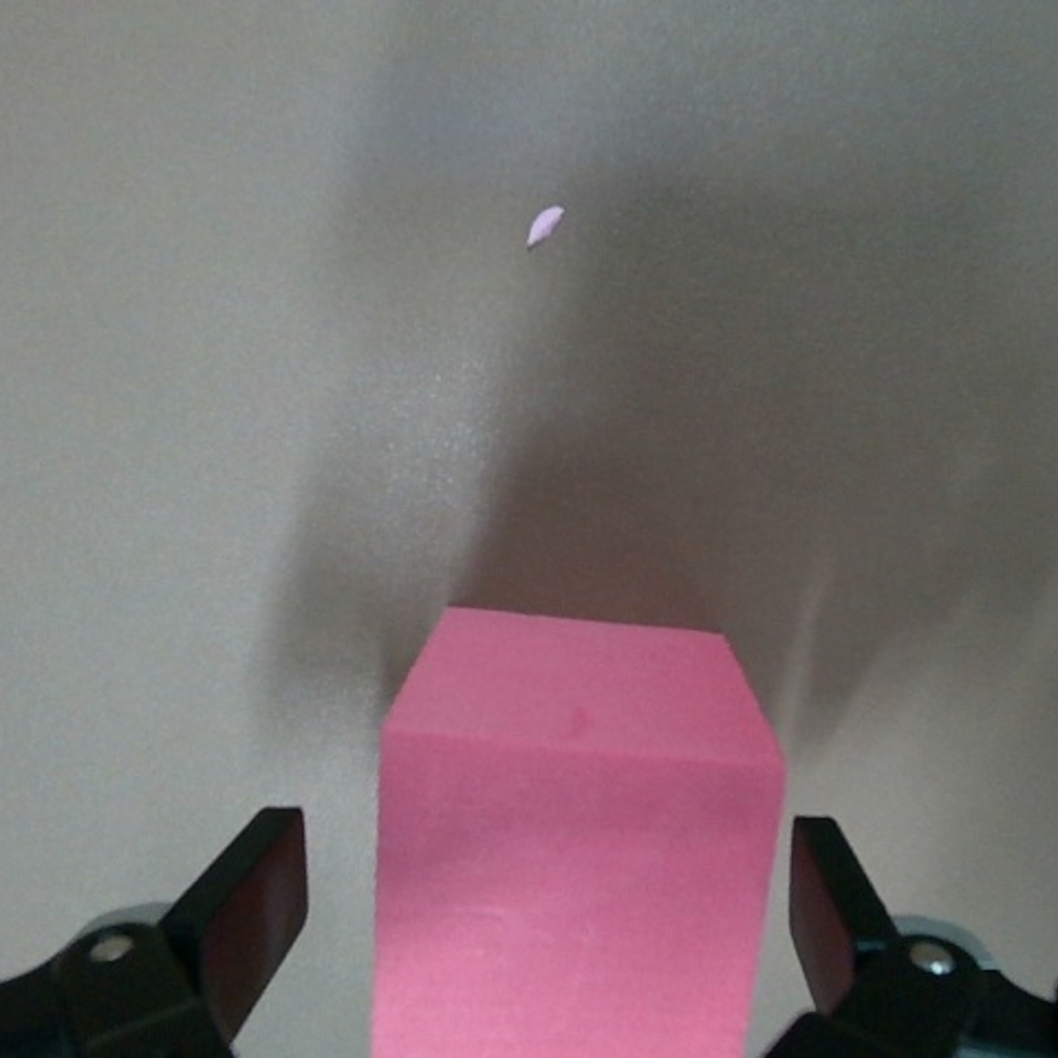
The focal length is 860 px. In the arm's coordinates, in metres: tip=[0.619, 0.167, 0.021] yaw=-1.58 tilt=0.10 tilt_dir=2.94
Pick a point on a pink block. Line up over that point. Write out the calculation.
Pink block: at (583, 772)
Going straight down, the gripper lands at: (548, 861)
Gap right in the image: about 0.009 m
Gap up in the image: about 0.035 m
Image right, in the arm's axes = (cos(yaw), sin(yaw)) = (cos(-1.58), sin(-1.58)) = (-0.009, -1.000)
Image up, in the arm's axes = (-sin(yaw), cos(yaw)) = (1.000, -0.009)
Move = gap right * image right + gap up * image up = 0.009 * (-0.009, -1.000) + 0.035 * (1.000, -0.009) = (0.035, -0.009) m
Target = tip + move = (0.619, 0.167) + (0.035, -0.009) = (0.654, 0.158) m
Distance to move = sqrt(0.035^2 + (-0.009)^2) = 0.036 m
Already lined up (within 0.02 m)? 0.036 >= 0.02, so no
